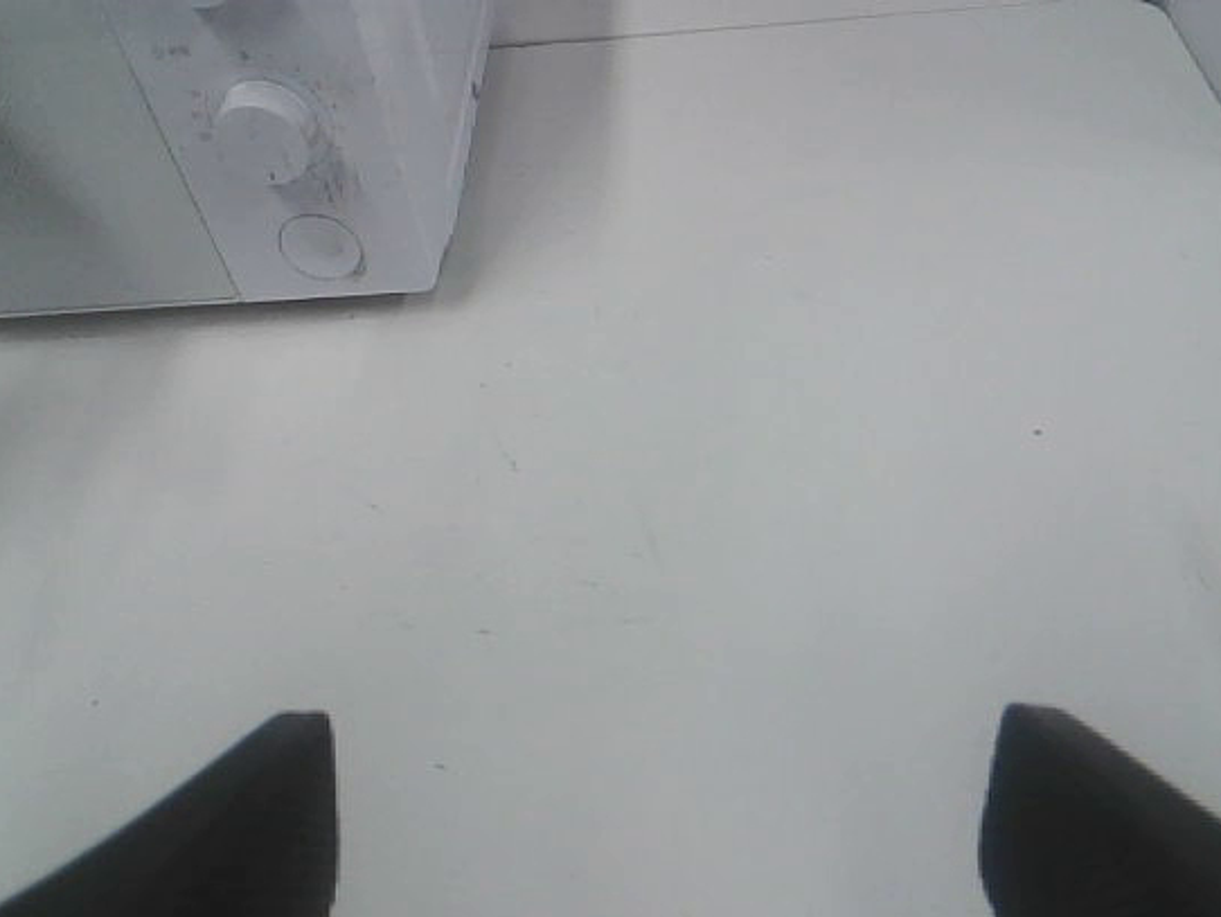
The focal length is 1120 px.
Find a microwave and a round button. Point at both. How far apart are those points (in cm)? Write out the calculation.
Microwave: at (147, 152), depth ≈ 46.5 cm
Round button: at (266, 125), depth ≈ 43.7 cm
Gap across the image ≈ 5.8 cm
Depth gap = 46.5 - 43.7 = 2.8 cm
Straight-line distance = √(gap across the image² + depth gap²) = √(5.8² + 2.8²) = 6.4 cm
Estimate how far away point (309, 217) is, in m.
0.489
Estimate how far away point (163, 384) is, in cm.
52.2
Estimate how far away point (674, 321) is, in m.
0.523
